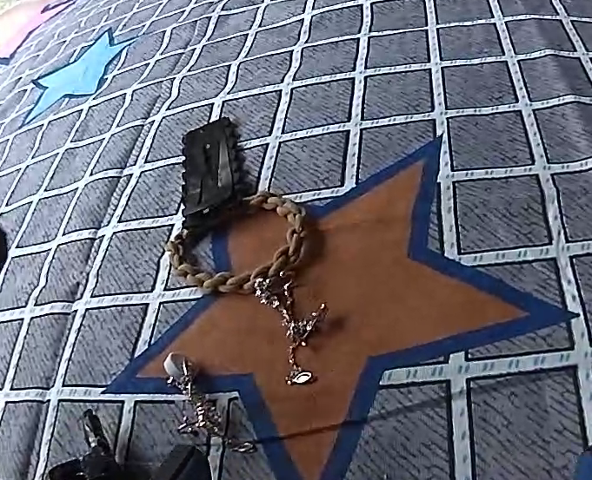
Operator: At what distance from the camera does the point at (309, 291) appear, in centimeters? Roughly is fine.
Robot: The camera is 19 centimeters from the point at (309, 291).
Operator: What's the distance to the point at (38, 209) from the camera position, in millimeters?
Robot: Around 295 millimeters.
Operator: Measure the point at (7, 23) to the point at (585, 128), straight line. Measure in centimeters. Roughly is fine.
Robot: About 143 centimeters.
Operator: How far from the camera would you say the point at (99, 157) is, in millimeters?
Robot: Looks like 302 millimeters.
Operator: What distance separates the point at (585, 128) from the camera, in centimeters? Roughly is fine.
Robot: It's roughly 20 centimeters from the lens.
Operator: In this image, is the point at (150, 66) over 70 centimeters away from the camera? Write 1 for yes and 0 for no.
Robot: 0
